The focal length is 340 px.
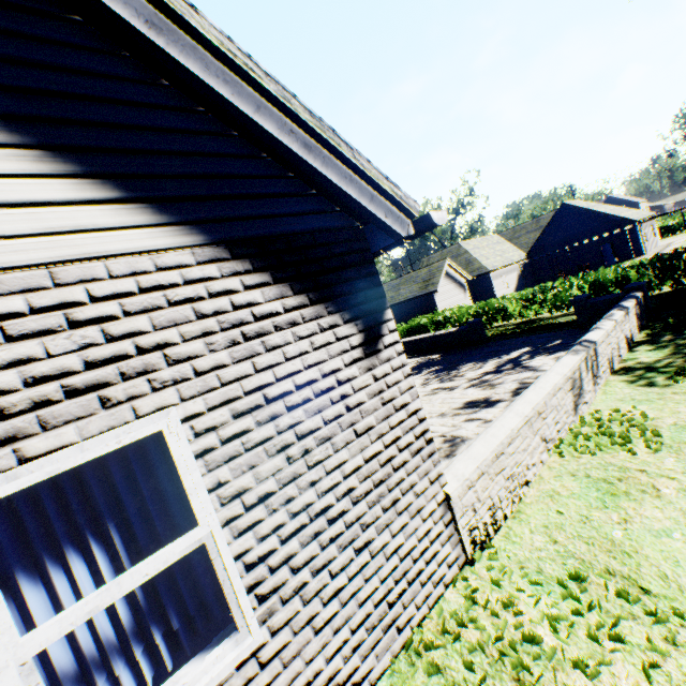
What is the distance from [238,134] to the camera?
2.63 meters

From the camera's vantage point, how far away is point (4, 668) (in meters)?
1.51

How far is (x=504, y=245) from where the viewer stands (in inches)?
1695

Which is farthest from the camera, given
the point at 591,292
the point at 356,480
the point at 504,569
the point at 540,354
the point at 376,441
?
the point at 591,292

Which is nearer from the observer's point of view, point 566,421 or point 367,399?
point 367,399

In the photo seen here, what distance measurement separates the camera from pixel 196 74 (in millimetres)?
2053

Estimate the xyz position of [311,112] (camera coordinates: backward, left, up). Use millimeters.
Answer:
(-2447, 226, 1648)

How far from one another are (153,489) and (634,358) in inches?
353

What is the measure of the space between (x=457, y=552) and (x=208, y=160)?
4103 millimetres

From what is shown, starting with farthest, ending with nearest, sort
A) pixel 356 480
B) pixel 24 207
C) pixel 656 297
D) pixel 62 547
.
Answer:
pixel 656 297
pixel 356 480
pixel 62 547
pixel 24 207

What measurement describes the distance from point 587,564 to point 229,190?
433 cm

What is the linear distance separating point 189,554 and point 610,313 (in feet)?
30.7

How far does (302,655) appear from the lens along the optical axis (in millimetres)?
2328

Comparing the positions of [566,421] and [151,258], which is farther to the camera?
[566,421]

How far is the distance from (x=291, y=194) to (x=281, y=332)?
1180 millimetres

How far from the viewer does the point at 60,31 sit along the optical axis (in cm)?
202

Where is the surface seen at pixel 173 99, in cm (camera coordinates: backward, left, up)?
(-236, 117, 168)

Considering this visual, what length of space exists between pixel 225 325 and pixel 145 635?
2.00 meters

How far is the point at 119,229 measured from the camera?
2047 millimetres

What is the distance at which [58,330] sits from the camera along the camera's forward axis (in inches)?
71.1

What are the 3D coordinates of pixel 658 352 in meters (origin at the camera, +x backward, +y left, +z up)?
(-7.16, -6.59, -0.19)

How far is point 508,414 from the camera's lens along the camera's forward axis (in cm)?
451

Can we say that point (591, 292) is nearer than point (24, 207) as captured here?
No
